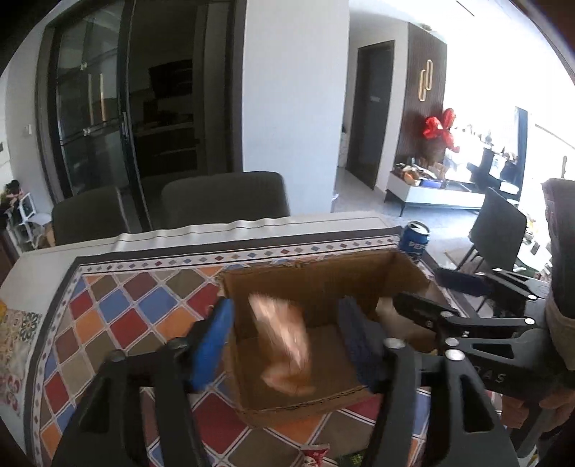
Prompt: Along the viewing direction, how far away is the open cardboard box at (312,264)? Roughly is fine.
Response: 24 centimeters

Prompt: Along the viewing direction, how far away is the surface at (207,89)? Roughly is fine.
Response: 106 centimeters

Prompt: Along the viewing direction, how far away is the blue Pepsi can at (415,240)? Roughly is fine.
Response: 39 centimeters

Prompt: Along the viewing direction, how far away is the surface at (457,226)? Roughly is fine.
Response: 211 centimeters

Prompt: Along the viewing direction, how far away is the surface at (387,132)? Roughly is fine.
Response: 217 centimeters

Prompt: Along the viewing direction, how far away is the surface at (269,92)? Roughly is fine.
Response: 98 centimeters

